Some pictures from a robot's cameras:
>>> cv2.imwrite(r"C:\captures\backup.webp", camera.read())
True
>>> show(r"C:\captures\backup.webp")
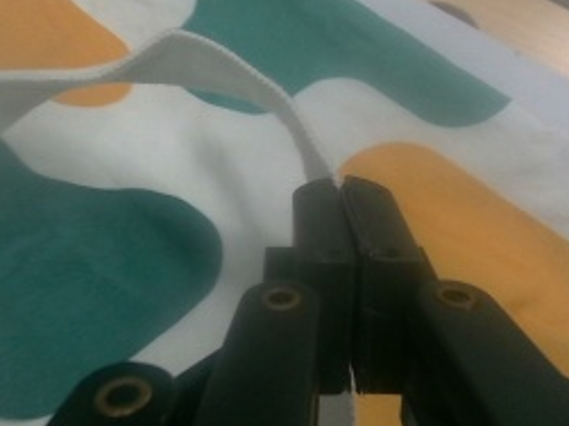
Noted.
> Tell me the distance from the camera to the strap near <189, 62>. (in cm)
Approx. 14.6 centimeters
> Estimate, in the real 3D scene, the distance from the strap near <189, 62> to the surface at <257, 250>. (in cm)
Approx. 6.5 centimeters
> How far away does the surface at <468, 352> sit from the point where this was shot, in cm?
Approx. 6.1 centimeters
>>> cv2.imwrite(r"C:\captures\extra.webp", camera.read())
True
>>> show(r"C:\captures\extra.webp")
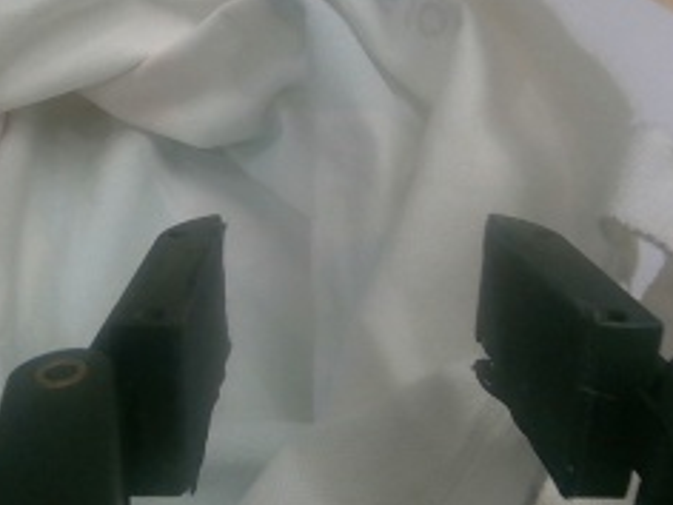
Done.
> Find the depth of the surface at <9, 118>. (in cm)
Approx. 20.2 centimeters
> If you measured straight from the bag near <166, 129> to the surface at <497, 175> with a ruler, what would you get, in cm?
Approx. 12.7 centimeters
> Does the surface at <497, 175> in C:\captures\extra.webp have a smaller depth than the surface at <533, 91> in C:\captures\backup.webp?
Yes
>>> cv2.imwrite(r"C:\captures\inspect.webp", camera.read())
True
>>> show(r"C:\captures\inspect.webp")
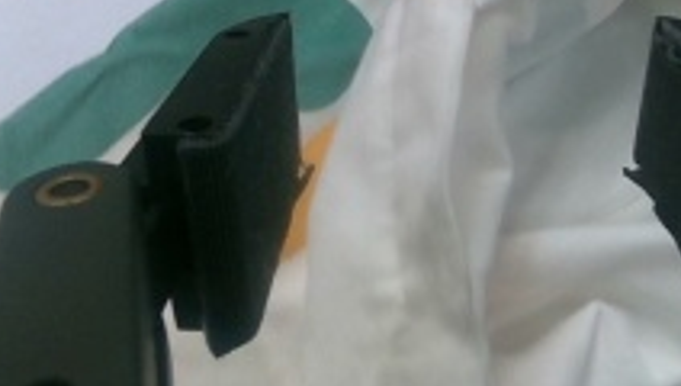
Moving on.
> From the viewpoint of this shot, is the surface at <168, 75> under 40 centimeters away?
Yes
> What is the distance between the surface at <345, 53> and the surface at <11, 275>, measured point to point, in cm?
Approx. 23.3 centimeters
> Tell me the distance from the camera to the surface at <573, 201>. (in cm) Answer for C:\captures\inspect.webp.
Approx. 23.0 centimeters
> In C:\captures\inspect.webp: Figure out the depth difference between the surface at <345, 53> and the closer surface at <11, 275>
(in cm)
Approx. 22.1 centimeters
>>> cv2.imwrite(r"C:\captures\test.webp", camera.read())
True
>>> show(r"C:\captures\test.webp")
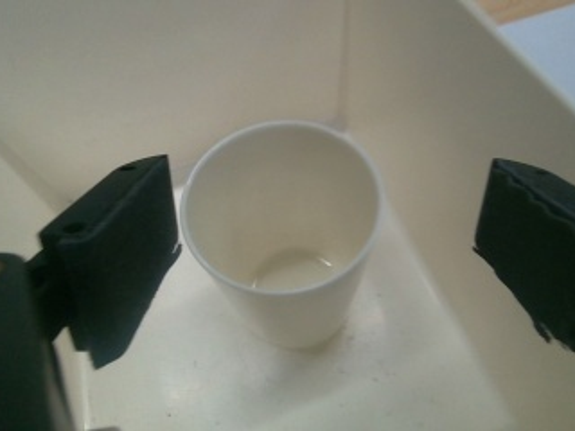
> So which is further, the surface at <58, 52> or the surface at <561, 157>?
The surface at <58, 52>
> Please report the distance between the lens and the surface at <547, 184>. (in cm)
Approx. 8.0 centimeters
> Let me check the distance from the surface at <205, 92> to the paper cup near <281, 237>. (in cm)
Approx. 10.4 centimeters
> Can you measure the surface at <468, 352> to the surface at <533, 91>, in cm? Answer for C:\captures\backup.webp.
Approx. 26.0 centimeters
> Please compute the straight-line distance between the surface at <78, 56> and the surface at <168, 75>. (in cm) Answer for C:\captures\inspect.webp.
Approx. 9.7 centimeters
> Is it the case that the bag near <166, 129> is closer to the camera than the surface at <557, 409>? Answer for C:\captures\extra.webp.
No
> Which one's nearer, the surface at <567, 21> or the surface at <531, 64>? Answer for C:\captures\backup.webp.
The surface at <531, 64>
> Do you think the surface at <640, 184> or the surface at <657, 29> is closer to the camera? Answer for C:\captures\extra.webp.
The surface at <640, 184>
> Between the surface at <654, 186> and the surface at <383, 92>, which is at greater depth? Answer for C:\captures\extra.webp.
The surface at <383, 92>
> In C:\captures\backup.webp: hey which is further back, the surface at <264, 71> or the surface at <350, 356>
The surface at <264, 71>
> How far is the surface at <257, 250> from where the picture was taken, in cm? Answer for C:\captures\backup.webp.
Approx. 17.0 centimeters
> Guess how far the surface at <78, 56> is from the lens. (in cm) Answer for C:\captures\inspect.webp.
Approx. 33.7 centimeters
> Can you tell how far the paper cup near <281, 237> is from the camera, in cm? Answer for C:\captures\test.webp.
Approx. 22.7 centimeters
